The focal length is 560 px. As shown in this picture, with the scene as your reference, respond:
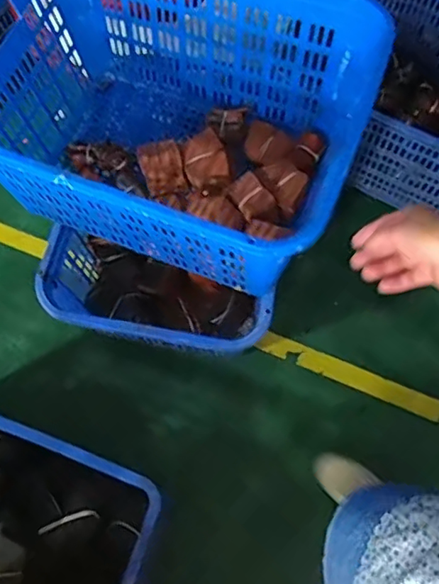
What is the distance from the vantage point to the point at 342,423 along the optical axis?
50.77 inches

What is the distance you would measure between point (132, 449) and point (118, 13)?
36.26 inches

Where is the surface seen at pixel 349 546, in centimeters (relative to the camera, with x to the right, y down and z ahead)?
(15.8, 31.1, 70.1)

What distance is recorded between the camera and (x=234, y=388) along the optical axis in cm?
132.7

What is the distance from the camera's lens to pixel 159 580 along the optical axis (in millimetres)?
1140

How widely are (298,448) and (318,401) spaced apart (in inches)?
4.52

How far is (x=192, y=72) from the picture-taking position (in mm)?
1109

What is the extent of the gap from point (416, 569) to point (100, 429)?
2.719 feet

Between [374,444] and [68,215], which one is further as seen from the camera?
[374,444]

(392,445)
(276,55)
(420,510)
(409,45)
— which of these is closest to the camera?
(420,510)

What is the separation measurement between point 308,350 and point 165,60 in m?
0.714

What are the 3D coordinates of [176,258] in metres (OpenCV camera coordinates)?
(-0.077, -0.061, 0.998)

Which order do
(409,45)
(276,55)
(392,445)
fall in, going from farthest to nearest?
(409,45) → (392,445) → (276,55)

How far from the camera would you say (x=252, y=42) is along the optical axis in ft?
3.215

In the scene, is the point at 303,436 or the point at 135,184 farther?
the point at 303,436

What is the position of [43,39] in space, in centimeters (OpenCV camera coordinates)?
(-32.0, -46.1, 99.3)

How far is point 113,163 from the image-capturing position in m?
1.076

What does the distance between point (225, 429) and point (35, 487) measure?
45.6 cm

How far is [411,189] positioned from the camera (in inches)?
53.27

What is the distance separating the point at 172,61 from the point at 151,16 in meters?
0.104

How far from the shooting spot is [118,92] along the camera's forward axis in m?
1.187

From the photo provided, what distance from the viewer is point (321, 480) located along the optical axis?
120.4 centimetres
